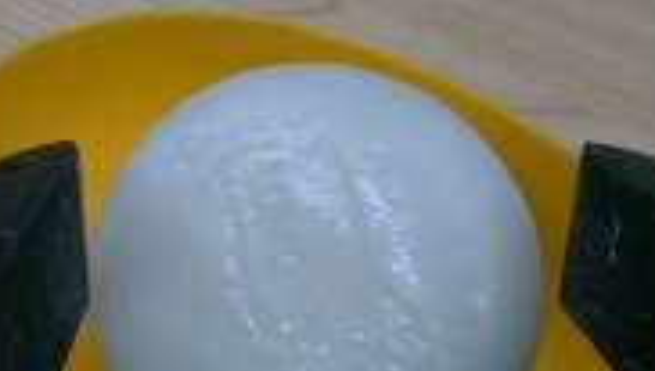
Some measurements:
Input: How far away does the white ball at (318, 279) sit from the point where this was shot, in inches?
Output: 4.1
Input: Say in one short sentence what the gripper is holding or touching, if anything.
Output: The jaws are on either side of a white round object, but I can't tell whether they're touching it.
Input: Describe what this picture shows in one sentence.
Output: A smooth, shiny white round object sits in a yellow dish on a pale wood-grain surface, with a dark gripper jaw on either side of it.
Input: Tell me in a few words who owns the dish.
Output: I can't tell from a photo.
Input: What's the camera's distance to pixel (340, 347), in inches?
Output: 4.0
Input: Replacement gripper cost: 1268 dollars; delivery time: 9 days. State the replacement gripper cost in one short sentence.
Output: The replacement gripper costs 1268 dollars.
